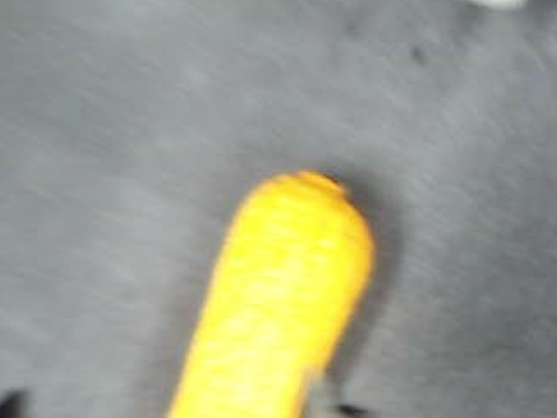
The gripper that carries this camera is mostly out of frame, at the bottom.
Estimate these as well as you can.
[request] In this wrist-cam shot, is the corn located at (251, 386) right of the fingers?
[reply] Yes.
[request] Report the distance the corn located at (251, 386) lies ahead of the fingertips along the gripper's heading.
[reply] Approximately 77 millimetres.
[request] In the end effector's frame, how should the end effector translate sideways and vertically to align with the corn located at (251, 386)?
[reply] 22 millimetres to the right / 41 millimetres down.
